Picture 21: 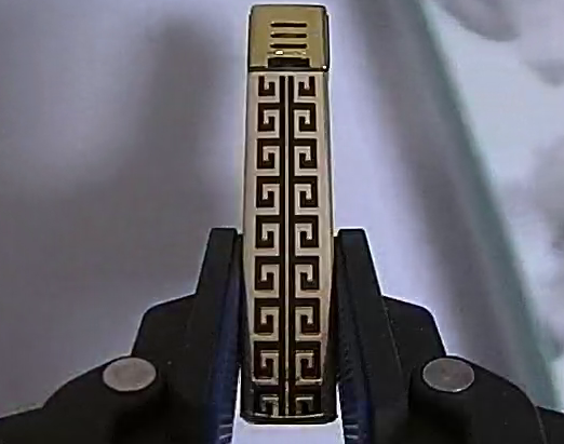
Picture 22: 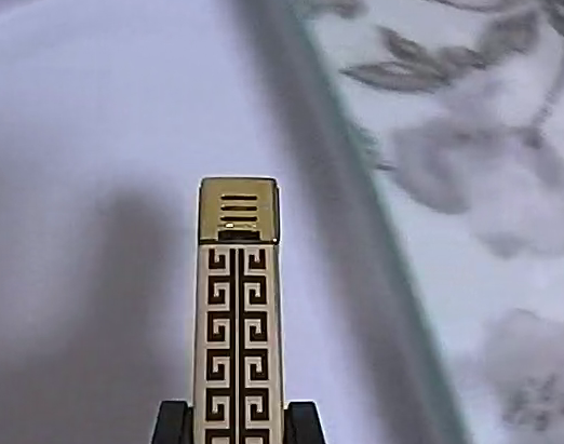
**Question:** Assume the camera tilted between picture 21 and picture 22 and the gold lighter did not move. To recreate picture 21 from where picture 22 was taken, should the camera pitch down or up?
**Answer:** down

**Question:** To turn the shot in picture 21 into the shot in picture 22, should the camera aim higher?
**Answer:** yes

